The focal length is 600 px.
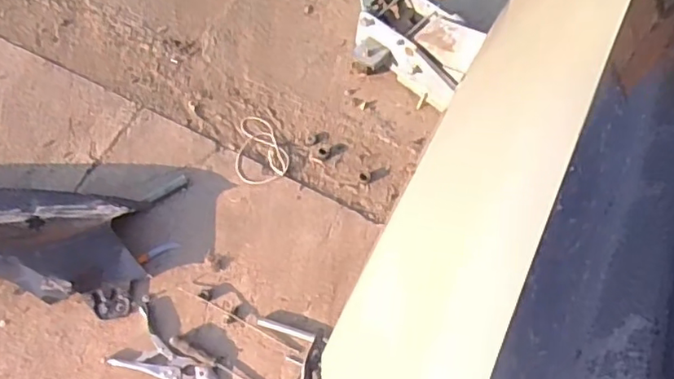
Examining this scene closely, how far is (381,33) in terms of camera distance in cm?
170.0

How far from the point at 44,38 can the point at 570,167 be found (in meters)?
1.67

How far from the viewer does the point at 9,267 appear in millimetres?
1355

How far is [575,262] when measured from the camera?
502 mm

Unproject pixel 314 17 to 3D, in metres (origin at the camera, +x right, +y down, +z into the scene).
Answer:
(-0.074, -0.535, 1.900)

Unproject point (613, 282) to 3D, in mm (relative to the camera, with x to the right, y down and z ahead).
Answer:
(213, 72, 483)

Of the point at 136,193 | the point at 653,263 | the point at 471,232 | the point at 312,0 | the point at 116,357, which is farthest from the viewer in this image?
the point at 312,0

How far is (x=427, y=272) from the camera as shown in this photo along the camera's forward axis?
1.848ft

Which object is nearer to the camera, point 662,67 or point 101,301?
point 662,67

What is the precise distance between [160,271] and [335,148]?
0.58 meters

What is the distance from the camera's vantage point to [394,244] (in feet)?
2.01

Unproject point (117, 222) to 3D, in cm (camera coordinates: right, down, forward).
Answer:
(-53.0, 8.0, 141.9)

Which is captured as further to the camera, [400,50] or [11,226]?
[400,50]

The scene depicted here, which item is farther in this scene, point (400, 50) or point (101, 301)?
point (400, 50)

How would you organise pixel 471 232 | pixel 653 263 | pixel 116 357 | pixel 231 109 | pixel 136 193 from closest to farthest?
pixel 653 263 → pixel 471 232 → pixel 116 357 → pixel 136 193 → pixel 231 109

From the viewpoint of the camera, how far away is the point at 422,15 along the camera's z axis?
5.809 feet

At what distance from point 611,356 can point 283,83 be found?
141.7cm

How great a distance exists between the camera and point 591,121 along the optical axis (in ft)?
1.84

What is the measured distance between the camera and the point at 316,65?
1.80 metres

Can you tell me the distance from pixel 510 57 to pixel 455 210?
0.21 m

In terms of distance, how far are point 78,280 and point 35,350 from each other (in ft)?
0.60

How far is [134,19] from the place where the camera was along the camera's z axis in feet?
5.96

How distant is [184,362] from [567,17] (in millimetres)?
1062
